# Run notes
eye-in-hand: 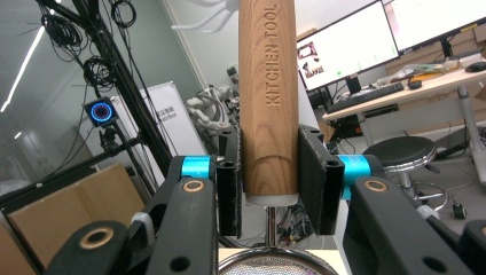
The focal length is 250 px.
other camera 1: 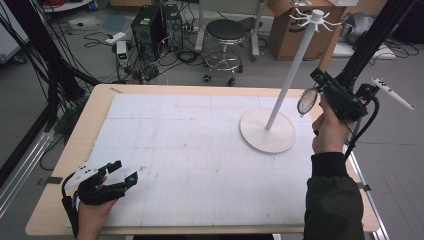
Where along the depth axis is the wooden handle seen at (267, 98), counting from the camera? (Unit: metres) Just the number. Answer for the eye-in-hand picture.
0.10
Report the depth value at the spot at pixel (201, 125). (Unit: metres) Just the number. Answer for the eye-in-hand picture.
2.72
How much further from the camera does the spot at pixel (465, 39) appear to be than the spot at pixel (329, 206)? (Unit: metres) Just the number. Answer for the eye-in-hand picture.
1.72
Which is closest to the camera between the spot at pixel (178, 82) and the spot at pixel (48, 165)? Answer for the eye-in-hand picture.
spot at pixel (48, 165)
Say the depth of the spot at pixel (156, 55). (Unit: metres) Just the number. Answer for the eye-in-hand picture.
3.10
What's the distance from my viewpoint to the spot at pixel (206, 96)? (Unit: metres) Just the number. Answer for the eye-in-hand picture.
2.82
